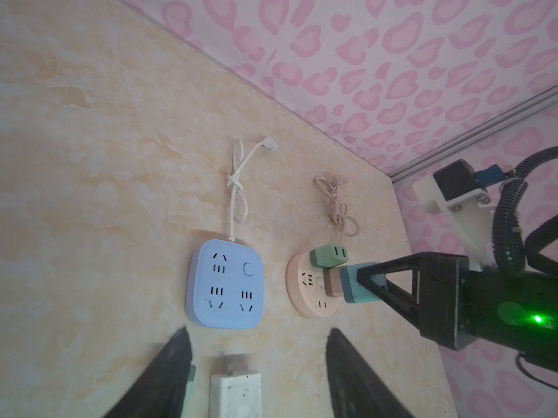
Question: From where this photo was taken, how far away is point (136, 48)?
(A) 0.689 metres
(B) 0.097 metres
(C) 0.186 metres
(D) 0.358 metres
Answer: D

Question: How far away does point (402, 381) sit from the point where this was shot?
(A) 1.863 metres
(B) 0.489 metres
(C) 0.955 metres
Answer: B

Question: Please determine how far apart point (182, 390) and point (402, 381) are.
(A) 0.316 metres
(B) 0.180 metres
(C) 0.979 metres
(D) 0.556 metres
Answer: D

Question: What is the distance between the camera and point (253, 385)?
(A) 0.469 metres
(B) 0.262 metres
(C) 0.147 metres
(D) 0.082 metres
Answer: B

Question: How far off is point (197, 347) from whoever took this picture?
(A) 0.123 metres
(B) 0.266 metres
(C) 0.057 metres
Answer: B

